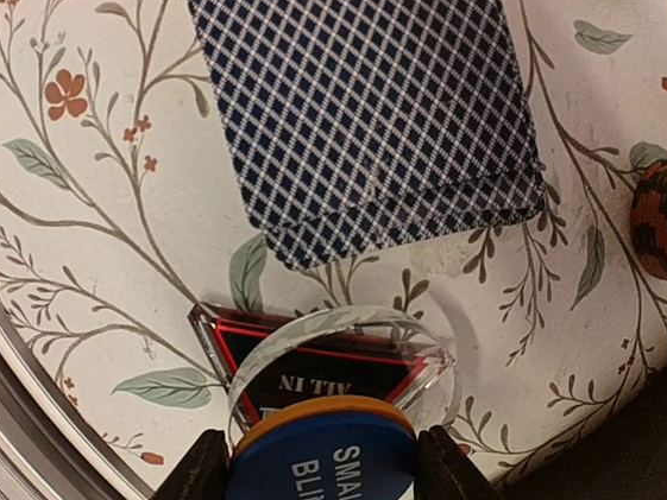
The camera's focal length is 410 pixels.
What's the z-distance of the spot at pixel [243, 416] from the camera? 0.110 metres
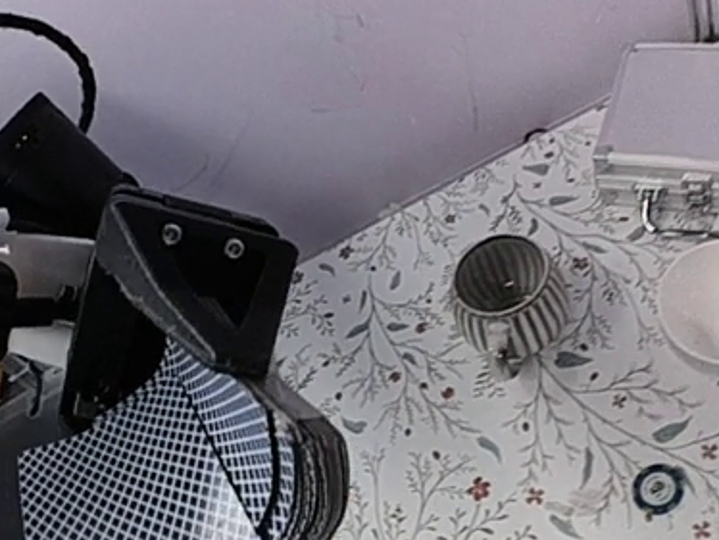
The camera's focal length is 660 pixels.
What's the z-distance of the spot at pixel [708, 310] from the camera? 0.485 metres
